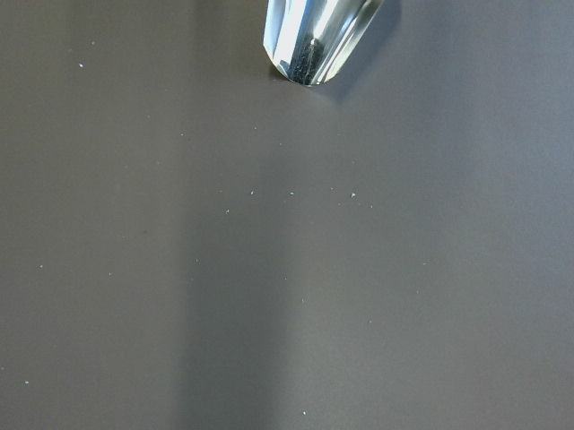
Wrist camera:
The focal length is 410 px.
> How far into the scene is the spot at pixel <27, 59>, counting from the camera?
15.5 inches
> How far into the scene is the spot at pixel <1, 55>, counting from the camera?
15.7 inches
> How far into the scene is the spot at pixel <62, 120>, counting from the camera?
15.3 inches
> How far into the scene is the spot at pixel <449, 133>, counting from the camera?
13.4 inches
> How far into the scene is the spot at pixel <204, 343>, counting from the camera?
14.4 inches
